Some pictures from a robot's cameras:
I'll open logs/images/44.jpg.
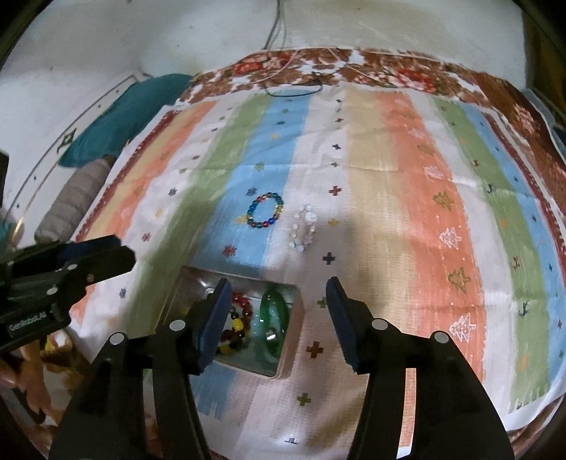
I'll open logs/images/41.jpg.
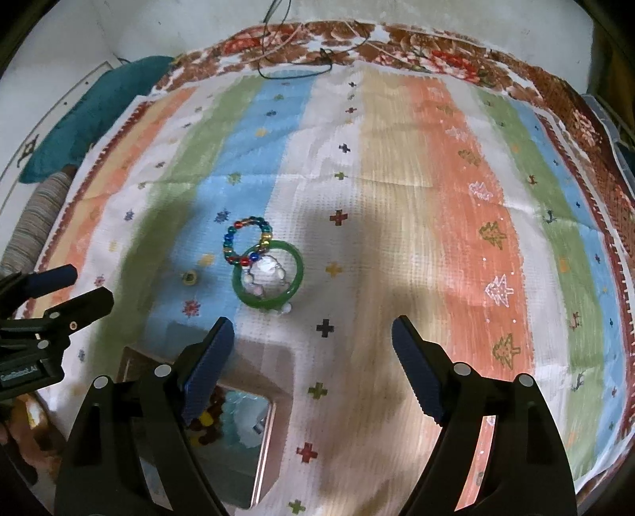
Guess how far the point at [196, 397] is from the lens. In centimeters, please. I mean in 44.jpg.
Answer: 18.7cm.
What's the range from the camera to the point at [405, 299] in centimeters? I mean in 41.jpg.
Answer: 21.4cm.
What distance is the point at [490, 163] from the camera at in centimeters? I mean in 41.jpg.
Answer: 28.9cm.
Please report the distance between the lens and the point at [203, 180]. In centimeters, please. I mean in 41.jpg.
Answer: 31.4cm.
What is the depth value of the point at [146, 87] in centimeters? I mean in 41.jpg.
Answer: 53.7cm.
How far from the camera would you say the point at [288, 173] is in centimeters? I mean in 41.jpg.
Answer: 29.6cm.
